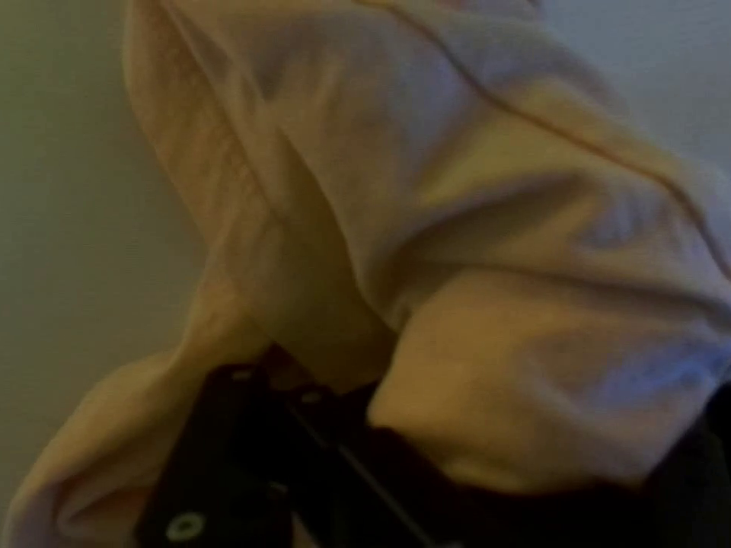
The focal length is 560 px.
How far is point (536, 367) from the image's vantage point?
9.7cm

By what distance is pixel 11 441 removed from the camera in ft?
0.54

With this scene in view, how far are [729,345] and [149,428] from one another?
129mm

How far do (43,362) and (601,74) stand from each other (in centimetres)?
17.2

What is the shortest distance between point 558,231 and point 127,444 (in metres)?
0.11

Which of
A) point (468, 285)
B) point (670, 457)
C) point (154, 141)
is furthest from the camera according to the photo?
point (154, 141)

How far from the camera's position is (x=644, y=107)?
0.15 m

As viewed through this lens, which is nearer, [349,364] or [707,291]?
[707,291]

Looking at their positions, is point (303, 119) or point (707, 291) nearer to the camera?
point (707, 291)

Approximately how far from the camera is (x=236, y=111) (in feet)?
0.44

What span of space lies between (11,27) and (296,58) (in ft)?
0.27

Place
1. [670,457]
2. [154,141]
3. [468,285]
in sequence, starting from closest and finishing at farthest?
[670,457]
[468,285]
[154,141]

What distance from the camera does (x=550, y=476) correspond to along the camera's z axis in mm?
92

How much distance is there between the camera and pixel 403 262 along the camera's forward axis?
124 millimetres

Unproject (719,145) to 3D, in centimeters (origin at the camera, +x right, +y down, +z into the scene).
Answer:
(9.5, -3.5, 15.1)

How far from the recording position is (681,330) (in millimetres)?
100

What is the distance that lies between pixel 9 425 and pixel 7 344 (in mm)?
24

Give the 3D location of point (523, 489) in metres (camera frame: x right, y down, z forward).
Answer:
(0.025, 0.034, 0.088)

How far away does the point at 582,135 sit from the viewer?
0.11 metres

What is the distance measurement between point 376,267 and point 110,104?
0.278 feet

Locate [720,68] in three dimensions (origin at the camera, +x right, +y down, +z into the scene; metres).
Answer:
(0.094, -0.055, 0.148)

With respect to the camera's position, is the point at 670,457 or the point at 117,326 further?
the point at 117,326

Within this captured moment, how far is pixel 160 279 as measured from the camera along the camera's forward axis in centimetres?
15.5
